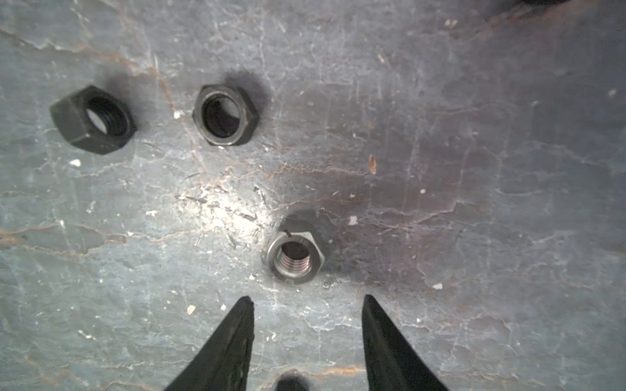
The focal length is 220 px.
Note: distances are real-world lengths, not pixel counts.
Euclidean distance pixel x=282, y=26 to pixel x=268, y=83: 1.9 centimetres
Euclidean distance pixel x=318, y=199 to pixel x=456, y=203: 6.0 centimetres
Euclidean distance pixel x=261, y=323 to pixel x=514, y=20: 16.5 centimetres
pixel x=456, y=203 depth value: 9.5 centimetres
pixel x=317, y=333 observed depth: 12.0 centimetres
